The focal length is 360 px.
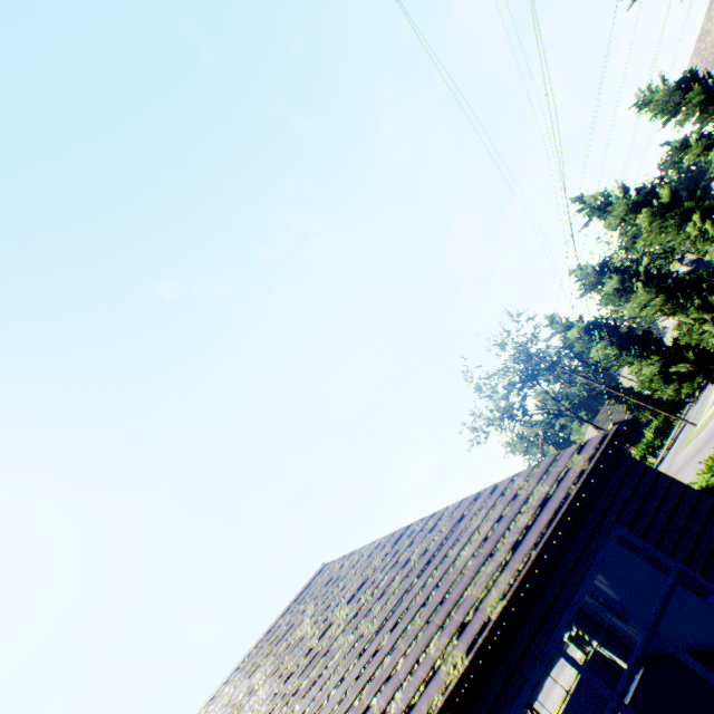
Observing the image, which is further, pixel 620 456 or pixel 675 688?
pixel 675 688

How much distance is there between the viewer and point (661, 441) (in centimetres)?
3869

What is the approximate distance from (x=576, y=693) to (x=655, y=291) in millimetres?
22360

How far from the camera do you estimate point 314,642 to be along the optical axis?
25.1 feet

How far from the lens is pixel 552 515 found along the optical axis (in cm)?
539

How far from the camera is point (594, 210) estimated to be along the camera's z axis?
72.6 feet

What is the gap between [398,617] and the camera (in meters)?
6.21

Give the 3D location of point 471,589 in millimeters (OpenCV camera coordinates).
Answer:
(1747, 3553, 5453)

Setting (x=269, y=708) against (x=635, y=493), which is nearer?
(x=635, y=493)

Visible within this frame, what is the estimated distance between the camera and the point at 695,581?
468 centimetres

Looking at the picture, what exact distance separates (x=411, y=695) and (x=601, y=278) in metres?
28.3

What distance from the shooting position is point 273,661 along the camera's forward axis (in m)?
8.31

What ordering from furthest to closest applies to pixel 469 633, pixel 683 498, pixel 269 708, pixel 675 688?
pixel 675 688 → pixel 269 708 → pixel 683 498 → pixel 469 633

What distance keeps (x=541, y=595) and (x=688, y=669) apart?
7.38 meters

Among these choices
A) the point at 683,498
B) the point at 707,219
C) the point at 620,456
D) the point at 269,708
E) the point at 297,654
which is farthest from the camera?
the point at 707,219

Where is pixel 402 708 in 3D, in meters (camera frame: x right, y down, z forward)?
(0.60, 4.64, 4.71)

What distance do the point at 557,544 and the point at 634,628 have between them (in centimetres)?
892

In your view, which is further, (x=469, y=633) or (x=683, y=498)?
(x=683, y=498)

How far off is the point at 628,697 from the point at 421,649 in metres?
10.6

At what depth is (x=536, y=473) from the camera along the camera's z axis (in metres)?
6.50

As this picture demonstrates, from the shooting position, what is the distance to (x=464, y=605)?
17.4 feet

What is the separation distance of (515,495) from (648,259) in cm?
6670

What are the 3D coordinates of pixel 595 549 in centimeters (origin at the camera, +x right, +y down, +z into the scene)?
(343, 277, 514)
